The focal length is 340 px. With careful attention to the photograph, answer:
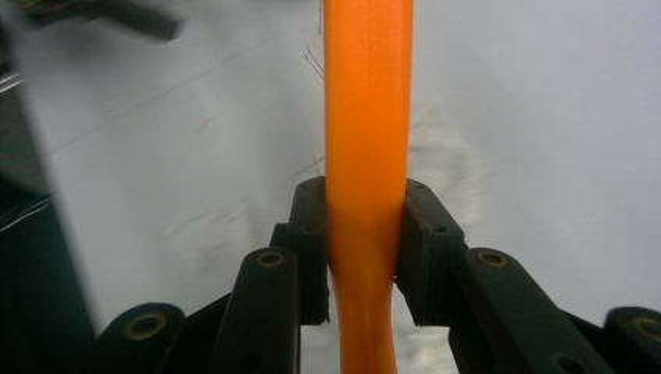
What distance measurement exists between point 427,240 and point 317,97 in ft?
0.63

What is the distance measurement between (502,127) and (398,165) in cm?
17.8

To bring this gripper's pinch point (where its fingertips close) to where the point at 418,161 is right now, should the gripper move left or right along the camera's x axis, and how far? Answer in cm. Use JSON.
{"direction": "right", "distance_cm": 5.1}

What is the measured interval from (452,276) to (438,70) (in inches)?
8.08

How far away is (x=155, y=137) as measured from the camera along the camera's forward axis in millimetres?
248

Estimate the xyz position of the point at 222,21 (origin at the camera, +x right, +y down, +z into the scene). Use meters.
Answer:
(-0.086, -0.131, 0.268)

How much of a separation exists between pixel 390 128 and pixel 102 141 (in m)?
0.25

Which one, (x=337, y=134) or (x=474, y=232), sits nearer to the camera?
(x=337, y=134)

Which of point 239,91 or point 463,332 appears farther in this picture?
point 239,91

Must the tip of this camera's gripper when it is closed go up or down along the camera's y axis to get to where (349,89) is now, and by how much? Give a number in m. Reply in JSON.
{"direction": "up", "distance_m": 0.030}

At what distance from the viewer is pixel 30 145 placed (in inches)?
9.89

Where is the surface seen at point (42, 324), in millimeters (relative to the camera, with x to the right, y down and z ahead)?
(-187, 91, 220)

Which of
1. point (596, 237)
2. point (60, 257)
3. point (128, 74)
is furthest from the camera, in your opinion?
point (128, 74)

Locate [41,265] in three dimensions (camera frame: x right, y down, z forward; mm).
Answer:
(-197, 54, 230)

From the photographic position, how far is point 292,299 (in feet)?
0.20

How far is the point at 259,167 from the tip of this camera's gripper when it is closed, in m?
0.14

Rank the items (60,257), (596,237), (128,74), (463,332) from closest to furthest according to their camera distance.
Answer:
(463,332) < (596,237) < (60,257) < (128,74)

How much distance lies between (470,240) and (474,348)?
0.16 meters

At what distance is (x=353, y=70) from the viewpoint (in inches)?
3.14

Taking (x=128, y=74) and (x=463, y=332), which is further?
(x=128, y=74)

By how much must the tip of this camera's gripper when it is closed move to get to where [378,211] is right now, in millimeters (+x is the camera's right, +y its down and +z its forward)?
(4, 0, -25)

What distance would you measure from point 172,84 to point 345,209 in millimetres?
226

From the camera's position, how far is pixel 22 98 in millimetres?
260

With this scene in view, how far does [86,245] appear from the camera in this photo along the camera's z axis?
0.757ft

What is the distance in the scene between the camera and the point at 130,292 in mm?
221

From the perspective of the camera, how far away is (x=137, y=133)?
25.0cm

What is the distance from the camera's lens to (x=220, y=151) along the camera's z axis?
0.24m
